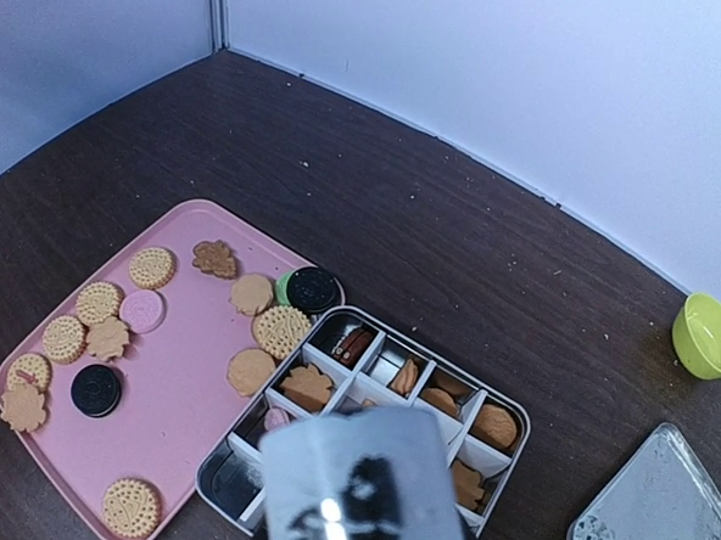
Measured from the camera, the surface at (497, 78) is 0.489m away.
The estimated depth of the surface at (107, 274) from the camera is 0.364m.
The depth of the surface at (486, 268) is 0.438m.
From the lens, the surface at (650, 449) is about 0.320m away.
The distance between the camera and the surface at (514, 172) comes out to 0.568m.
